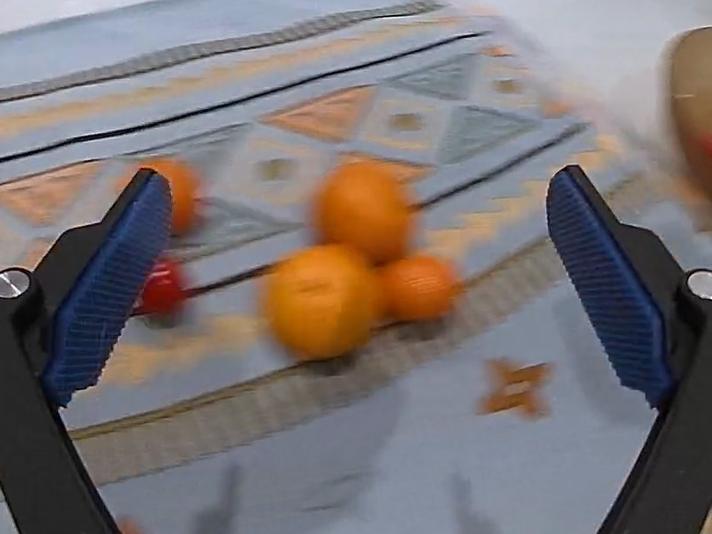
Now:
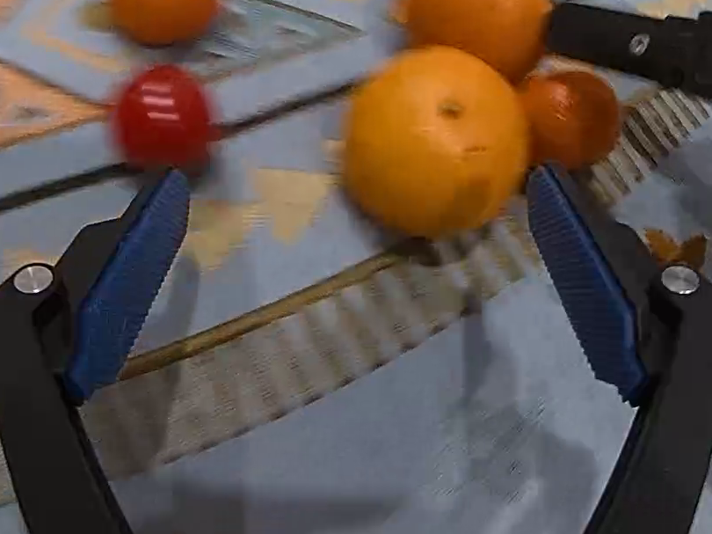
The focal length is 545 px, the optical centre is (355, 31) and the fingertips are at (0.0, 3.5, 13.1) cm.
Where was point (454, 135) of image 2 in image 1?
[320, 301]
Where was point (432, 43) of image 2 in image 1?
[326, 240]
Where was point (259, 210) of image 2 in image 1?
[217, 338]
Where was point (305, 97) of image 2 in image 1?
[250, 271]
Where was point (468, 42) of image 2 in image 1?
[349, 239]
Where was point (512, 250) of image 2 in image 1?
[387, 365]
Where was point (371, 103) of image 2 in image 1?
[280, 279]
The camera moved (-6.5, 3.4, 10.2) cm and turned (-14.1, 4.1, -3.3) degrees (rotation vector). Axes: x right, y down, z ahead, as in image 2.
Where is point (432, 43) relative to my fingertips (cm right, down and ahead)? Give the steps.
Same point in image 1: (326, 240)
Lens distortion: small
Without the rotation = (326, 240) rotated by (14.1, -4.1, 3.3) degrees = (282, 95)
Disparity in x = 282 - 432 = -150 px
Pixels from centre = 282 - 355 = -73 px
Depth = (focal length * move right - pixels from centre * move ahead) / disparity = (545 * (-6.5) - (-73) * 10.2) / (-150) = (-3542.5 - (-744.6)) / (-150) = -2797.9 / (-150) = 18.7 cm
Right of the camera = (x - centre x) * depth / focal length = (432 - 355) * 18.7 / 545 = 2.6 cm
Down from the camera = (y - centre y) * depth / focal length = (43 - 31) * 18.7 / 545 = 0.4 cm
Offset = (right, down, depth) - fingertips = (2.6, 0.4, 18.7) - (0.0, 3.5, 13.1) = (2.6, -3.1, 5.6) cm
Between the fingers? no
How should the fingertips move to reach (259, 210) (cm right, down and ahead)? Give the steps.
Same point in image 1: (217, 338)
Lens distortion: too large to triangulate
Depth by eye ≈ 15.7 cm
Right of the camera ≈ -2.9 cm
Down from the camera ≈ 5.4 cm
Offset = (right, down, depth) - fingertips = (-2.9, 5.4, 15.7) - (0.0, 3.5, 13.1) = (-2.9, 1.9, 2.6) cm
Between the fingers? no
